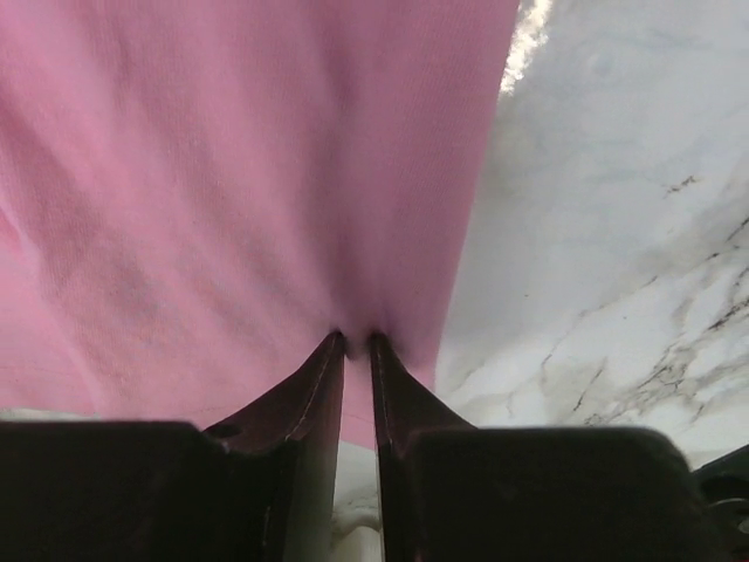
the fabric near 238,178 lateral side	left
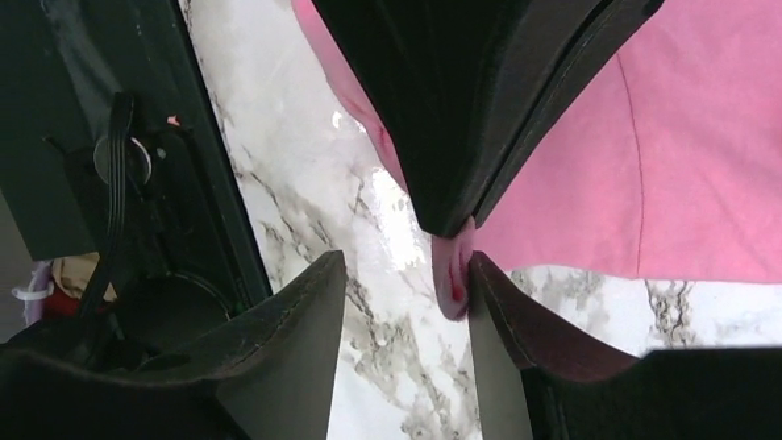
the pink fabric near 691,166 lateral side	right
